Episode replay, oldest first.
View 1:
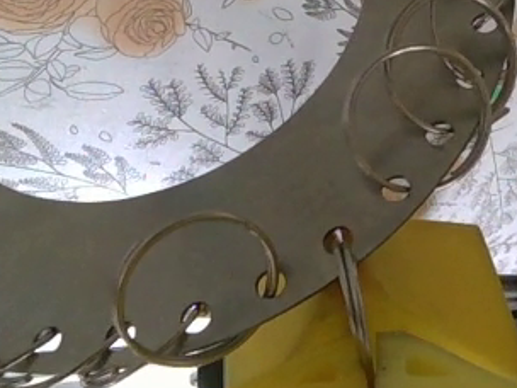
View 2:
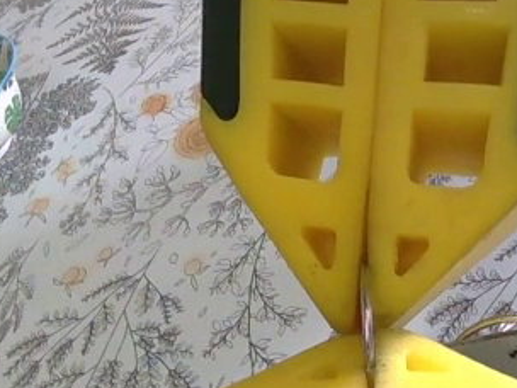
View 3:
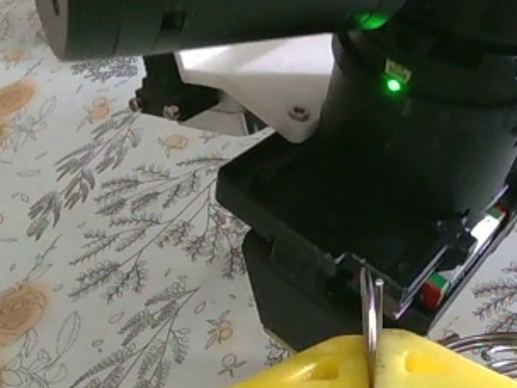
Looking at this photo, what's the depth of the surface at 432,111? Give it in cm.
~14.5 cm
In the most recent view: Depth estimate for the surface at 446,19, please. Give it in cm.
~13.0 cm
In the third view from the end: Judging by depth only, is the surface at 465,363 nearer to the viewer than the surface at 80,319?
yes
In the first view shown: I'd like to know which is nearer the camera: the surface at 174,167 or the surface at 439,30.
the surface at 439,30
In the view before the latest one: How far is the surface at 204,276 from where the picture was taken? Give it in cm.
~33.1 cm
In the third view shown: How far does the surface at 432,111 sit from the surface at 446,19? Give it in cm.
~2.3 cm
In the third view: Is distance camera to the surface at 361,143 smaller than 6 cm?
no
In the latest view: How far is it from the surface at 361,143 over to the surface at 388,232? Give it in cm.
~2.3 cm
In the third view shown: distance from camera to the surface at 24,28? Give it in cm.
~50.6 cm
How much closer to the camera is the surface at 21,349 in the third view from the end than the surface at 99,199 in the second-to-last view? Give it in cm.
29.0 cm
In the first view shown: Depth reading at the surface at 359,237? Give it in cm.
~9.7 cm
